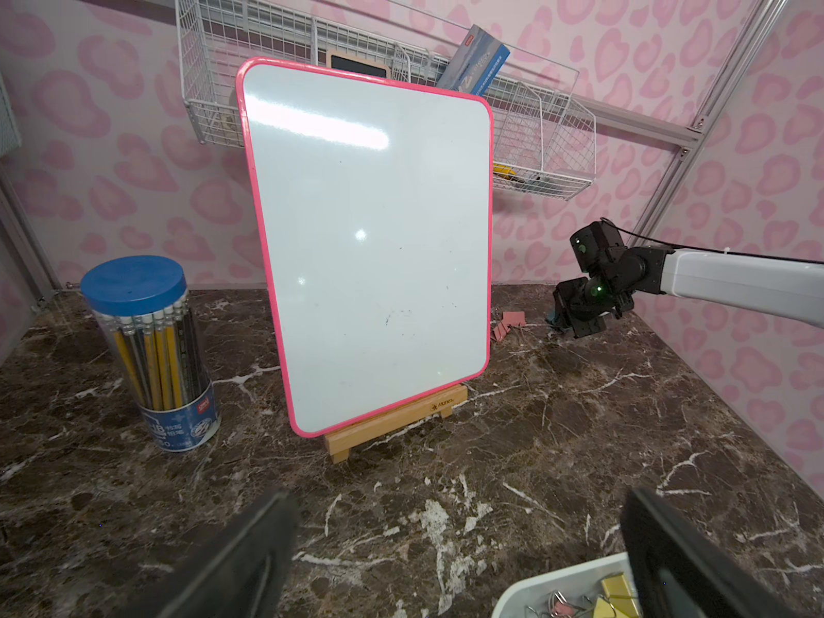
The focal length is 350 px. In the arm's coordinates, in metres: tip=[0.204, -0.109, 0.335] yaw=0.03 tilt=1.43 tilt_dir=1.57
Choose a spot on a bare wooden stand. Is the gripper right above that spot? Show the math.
Bare wooden stand: at (352, 436)
Where the gripper would land: below the picture
Error right in the picture ≈ -0.065 m
Error up in the picture ≈ 0.193 m
Picture right, in the arm's axes = (cos(yaw), sin(yaw)) = (cos(0.03), sin(0.03)) = (1.000, 0.030)
Picture up, in the arm's axes = (-sin(yaw), cos(yaw)) = (-0.030, 1.000)
Move = error right × picture right + error up × picture up = -0.065 × (1.000, 0.030) + 0.193 × (-0.030, 1.000) = (-0.071, 0.191) m
Target = tip + move = (0.204, -0.109) + (-0.071, 0.191) = (0.133, 0.082) m
Distance to move = √((-0.071)² + 0.191²) = 0.204 m
Lined up (within 0.02 m)? 0.204 ≥ 0.02, so no
